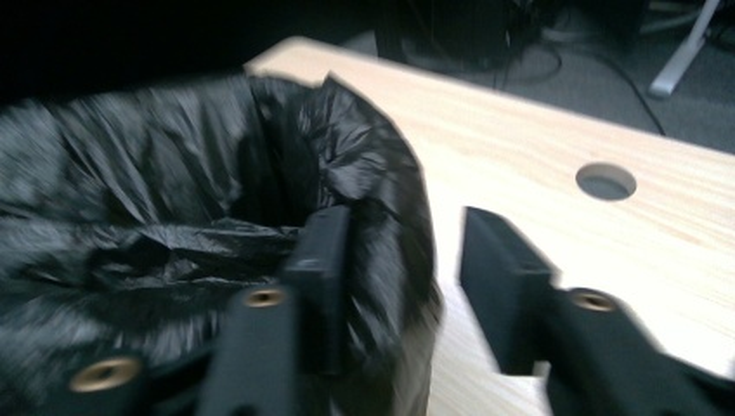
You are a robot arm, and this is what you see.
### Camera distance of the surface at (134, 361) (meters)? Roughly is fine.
I'd estimate 0.06 meters.

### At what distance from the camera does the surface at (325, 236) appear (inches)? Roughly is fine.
It's roughly 3 inches from the lens.

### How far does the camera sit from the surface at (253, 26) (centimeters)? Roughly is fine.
118 centimeters, roughly.

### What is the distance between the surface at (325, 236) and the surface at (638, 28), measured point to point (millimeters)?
roughly 1765 millimeters

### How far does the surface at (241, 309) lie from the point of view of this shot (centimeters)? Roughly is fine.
Roughly 6 centimeters.

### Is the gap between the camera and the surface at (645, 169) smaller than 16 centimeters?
no

